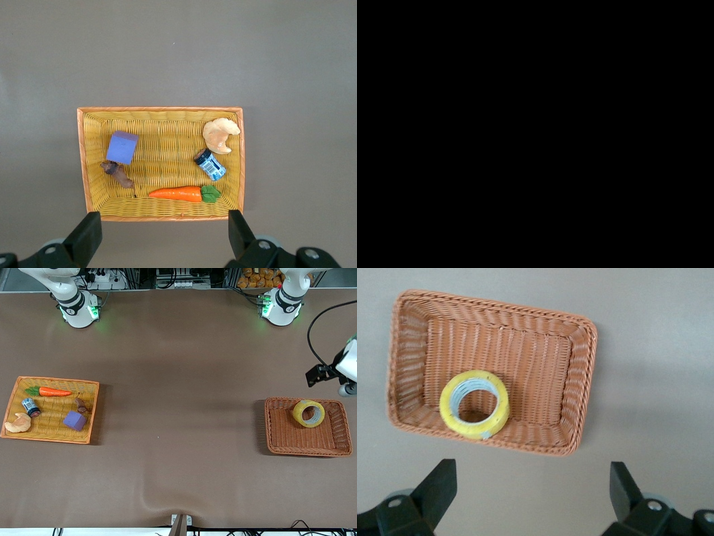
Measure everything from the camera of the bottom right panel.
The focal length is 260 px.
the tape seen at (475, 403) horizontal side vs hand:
left
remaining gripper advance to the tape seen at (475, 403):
34.8 cm
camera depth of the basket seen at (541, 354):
49.7 cm
